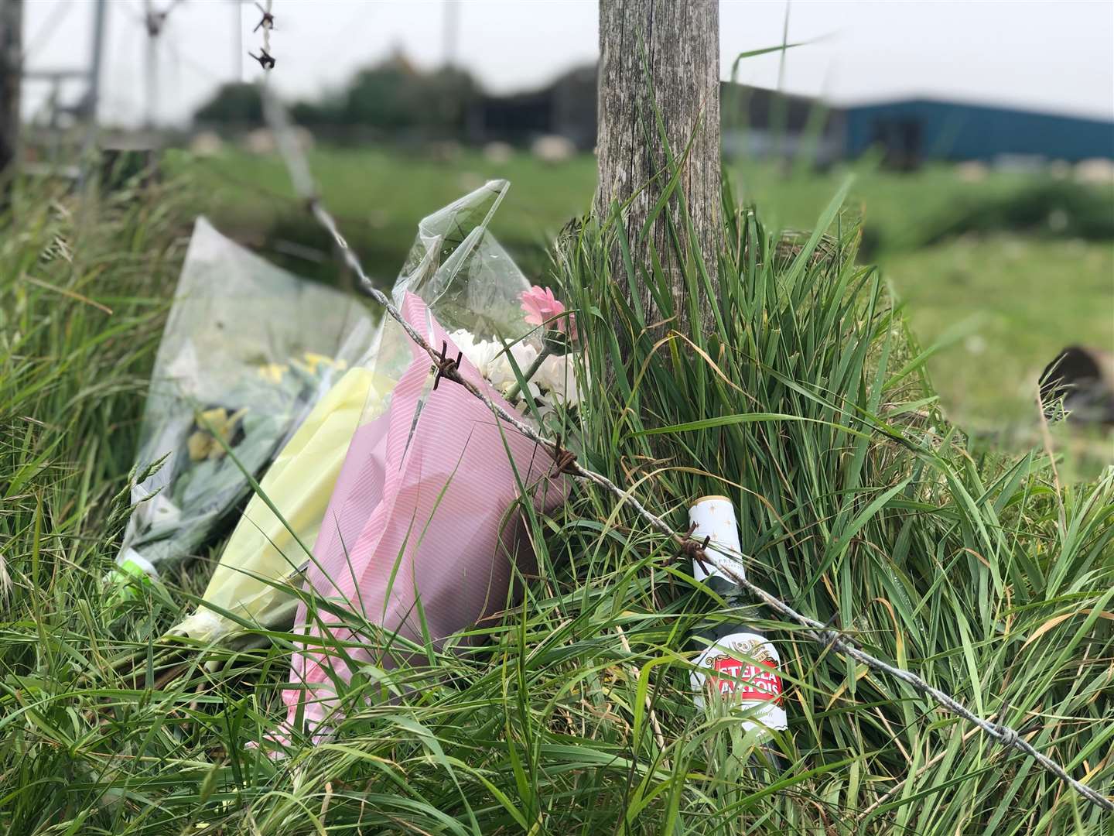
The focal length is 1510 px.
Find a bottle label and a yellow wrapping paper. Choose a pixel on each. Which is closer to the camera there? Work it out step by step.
Bottle label: pixel (742, 676), depth ≈ 102.7 cm
Yellow wrapping paper: pixel (296, 505), depth ≈ 128.2 cm
Comparison: 102.7 < 128.2
Closer to the camera: bottle label
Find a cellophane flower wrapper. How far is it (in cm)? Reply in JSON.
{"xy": [428, 476], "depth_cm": 113.1}
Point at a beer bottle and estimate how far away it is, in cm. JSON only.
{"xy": [736, 641], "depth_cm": 104.7}
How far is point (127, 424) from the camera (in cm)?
156.9
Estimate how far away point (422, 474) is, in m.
1.130
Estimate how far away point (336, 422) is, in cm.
133.4
